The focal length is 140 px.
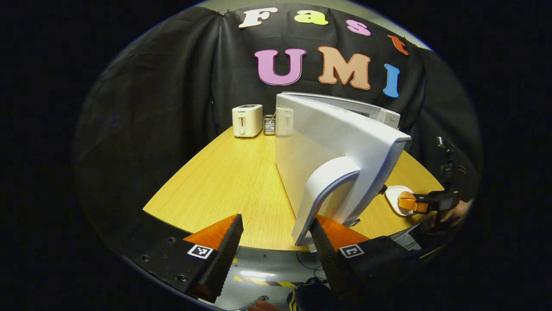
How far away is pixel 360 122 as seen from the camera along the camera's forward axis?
0.294ft

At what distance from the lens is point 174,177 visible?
0.34 meters

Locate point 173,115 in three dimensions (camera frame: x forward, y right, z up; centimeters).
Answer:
(47.6, -47.5, 21.9)

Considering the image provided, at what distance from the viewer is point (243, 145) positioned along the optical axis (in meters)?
0.55

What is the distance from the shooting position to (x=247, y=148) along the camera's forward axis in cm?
52.4

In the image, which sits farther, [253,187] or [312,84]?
[312,84]

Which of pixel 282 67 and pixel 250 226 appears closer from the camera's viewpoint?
pixel 250 226

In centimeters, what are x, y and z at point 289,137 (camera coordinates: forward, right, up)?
(25.7, 2.5, 4.4)

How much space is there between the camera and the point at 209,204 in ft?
0.87

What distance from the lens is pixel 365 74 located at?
0.54 metres

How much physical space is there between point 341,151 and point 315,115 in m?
0.07

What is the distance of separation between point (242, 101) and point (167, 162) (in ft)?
1.89

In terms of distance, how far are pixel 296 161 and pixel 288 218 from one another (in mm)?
128

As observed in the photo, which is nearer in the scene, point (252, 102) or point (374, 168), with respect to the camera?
point (374, 168)

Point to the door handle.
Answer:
(323, 189)

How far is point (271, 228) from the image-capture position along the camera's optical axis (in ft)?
0.73

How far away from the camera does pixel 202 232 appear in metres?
0.09

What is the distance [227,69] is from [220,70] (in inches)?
1.61
